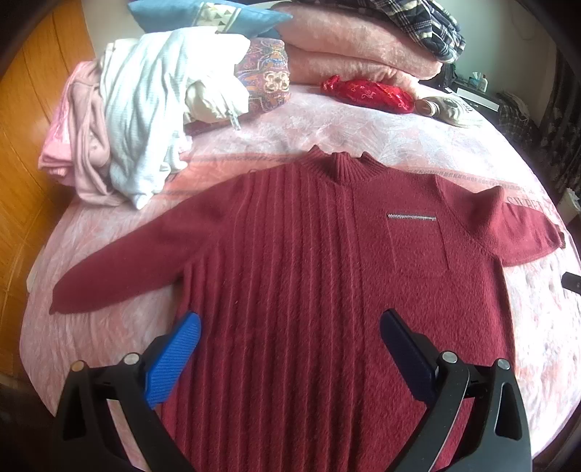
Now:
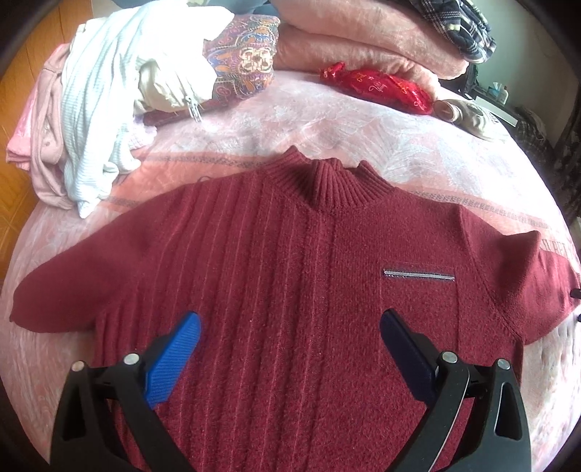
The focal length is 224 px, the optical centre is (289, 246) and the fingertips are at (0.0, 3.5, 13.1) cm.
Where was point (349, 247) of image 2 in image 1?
[363, 203]
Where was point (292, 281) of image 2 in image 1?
[332, 224]
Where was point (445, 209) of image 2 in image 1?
[425, 178]
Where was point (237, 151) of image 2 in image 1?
[272, 151]
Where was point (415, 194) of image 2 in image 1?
[403, 170]
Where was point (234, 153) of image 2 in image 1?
[270, 152]
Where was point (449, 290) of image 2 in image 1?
[433, 225]
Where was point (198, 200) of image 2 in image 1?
[255, 183]
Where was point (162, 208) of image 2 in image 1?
[226, 190]
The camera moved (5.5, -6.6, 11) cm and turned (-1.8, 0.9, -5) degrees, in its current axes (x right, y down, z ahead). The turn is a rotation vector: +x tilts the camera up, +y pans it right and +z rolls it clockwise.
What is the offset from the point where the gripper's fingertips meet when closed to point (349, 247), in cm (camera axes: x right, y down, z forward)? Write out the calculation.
Same point in image 1: (363, 203)
Lens distortion: small
With the camera's turn undone = (363, 203) rotated by (1.8, -0.9, 5) degrees = (363, 202)
Disparity in y = 202 - 247 = -45 px
Pixels from centre = 202 - 246 = -44 px
Depth = (focal length × move down - pixels from centre × move ahead) / disparity = (224 × (-6.6) - (-44) × 11) / (-45) = (-1478.4 - (-484)) / (-45) = -994.4 / (-45) = 22.1 cm
Right of the camera = (x - centre x) × depth / focal length = (349 - 289) × 22.1 / 224 = 5.9 cm
Down from the camera = (y - centre y) × depth / focal length = (247 - 246) × 22.1 / 224 = 0.1 cm
From the fingertips = (right, down, depth) - fingertips = (5.9, 0.1, 22.1) - (0.0, 3.5, 13.1) = (5.9, -3.4, 9.0) cm
Between the fingers? no
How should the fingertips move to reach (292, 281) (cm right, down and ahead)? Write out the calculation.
Same point in image 1: (332, 224)
Lens distortion: small
With the camera's turn undone = (332, 224) rotated by (1.8, -0.9, 5) degrees = (331, 221)
Disparity in y = 221 - 281 = -60 px
Pixels from centre = 221 - 246 = -25 px
Depth = (focal length × move down - pixels from centre × move ahead) / disparity = (224 × (-6.6) - (-25) × 11) / (-60) = (-1478.4 - (-275)) / (-60) = -1203.4 / (-60) = 20.1 cm
Right of the camera = (x - centre x) × depth / focal length = (292 - 289) × 20.1 / 224 = 0.3 cm
Down from the camera = (y - centre y) × depth / focal length = (281 - 246) × 20.1 / 224 = 3.1 cm
From the fingertips = (right, down, depth) - fingertips = (0.3, 3.1, 20.1) - (0.0, 3.5, 13.1) = (0.3, -0.4, 7.0) cm
Between the fingers? no
